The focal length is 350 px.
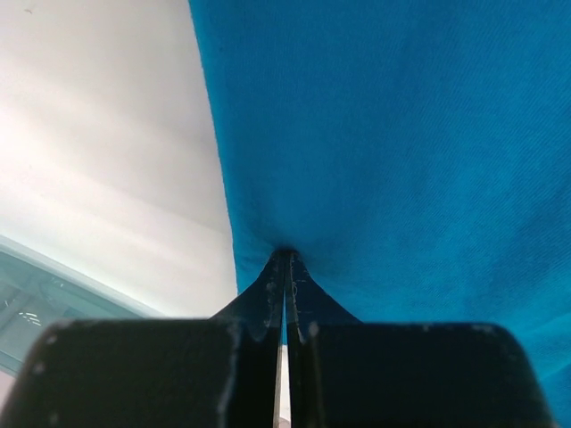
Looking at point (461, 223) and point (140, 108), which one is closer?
point (461, 223)

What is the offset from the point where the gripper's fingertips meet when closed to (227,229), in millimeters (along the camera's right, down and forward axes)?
(-26, -12, 9)

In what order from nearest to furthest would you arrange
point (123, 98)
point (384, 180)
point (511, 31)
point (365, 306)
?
point (511, 31)
point (384, 180)
point (123, 98)
point (365, 306)

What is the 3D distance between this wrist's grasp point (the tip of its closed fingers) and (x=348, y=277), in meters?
0.029

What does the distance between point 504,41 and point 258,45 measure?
0.050 m

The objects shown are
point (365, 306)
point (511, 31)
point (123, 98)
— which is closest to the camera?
point (511, 31)

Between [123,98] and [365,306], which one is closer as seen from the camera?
[123,98]

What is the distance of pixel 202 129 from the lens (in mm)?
119

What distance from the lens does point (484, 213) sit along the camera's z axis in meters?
0.091

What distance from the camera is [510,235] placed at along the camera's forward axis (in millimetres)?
93

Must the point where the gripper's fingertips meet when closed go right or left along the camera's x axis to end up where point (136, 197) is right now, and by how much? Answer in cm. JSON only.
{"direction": "left", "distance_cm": 7.2}

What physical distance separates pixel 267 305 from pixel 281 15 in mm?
67

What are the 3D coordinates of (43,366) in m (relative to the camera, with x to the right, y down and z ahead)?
(-0.023, 0.014, 0.032)

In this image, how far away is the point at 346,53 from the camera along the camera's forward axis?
7.4cm

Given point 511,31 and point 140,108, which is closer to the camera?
point 511,31

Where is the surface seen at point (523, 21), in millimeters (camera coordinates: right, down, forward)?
(41, -34, 60)

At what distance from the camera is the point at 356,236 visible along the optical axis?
11.7 cm

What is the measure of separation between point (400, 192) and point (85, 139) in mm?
133

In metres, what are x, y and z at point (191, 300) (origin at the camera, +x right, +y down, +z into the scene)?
(-0.067, 0.057, 0.238)

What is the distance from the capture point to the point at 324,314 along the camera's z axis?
8.2cm

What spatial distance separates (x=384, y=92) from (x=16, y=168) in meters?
0.211

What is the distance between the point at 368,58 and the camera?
73 mm

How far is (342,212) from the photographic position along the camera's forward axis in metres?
0.111

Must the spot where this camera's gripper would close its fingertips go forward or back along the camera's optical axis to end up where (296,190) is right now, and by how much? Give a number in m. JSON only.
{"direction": "back", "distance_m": 0.038}

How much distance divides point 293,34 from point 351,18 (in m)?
0.013

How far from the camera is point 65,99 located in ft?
0.442
